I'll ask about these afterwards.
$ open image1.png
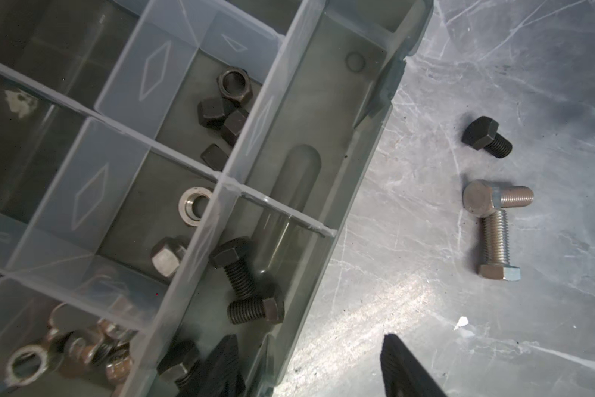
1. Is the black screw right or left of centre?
right
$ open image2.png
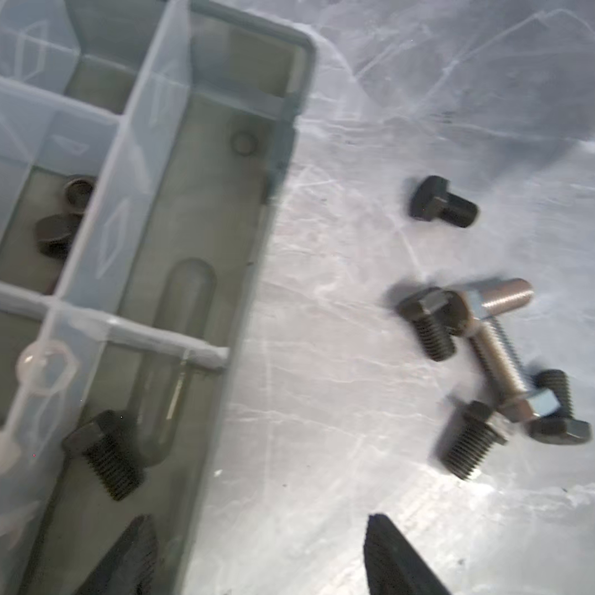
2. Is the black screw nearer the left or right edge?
left
